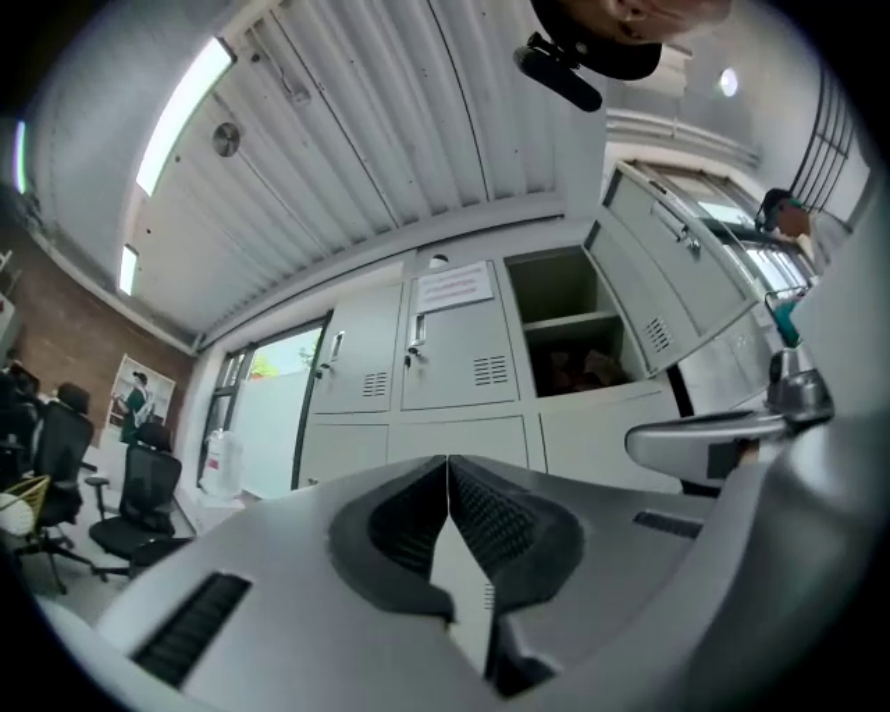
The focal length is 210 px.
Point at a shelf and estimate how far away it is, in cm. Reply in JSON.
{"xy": [566, 323], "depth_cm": 49.0}
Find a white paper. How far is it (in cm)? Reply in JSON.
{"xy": [452, 285], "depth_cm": 57.7}
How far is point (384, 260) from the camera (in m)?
1.519
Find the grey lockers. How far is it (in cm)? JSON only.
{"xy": [459, 348], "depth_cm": 48.5}
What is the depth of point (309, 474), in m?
0.456
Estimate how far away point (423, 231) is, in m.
1.368
